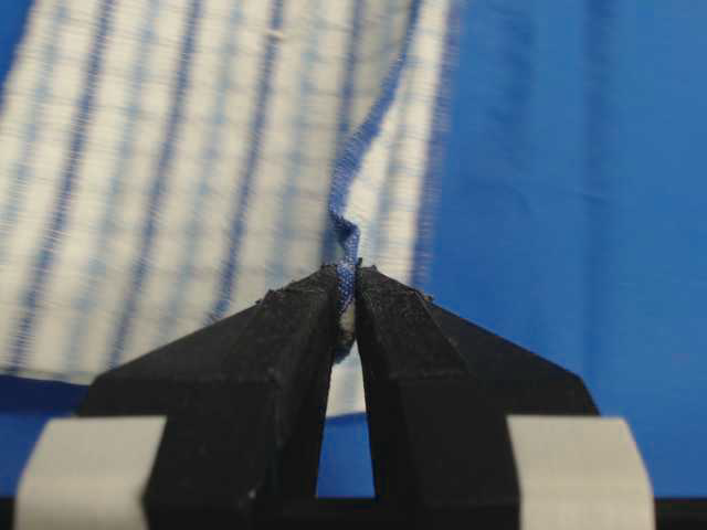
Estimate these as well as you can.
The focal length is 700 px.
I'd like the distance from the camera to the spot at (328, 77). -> 22.8 centimetres
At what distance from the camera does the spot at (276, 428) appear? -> 8.9 centimetres
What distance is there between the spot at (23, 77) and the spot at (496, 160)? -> 14.9 centimetres
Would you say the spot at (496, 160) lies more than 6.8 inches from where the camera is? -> Yes
